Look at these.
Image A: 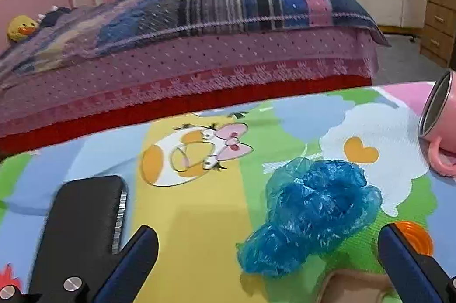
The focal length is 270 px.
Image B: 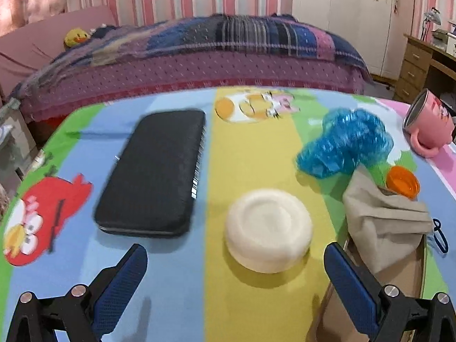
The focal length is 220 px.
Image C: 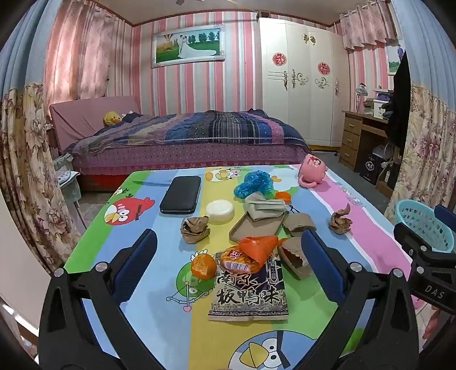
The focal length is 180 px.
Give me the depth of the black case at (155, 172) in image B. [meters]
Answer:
0.171
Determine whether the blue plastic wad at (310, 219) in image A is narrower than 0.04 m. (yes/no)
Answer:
no
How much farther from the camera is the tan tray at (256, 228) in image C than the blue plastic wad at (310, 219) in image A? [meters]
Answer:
0.174
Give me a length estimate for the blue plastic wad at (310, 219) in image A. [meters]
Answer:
0.094
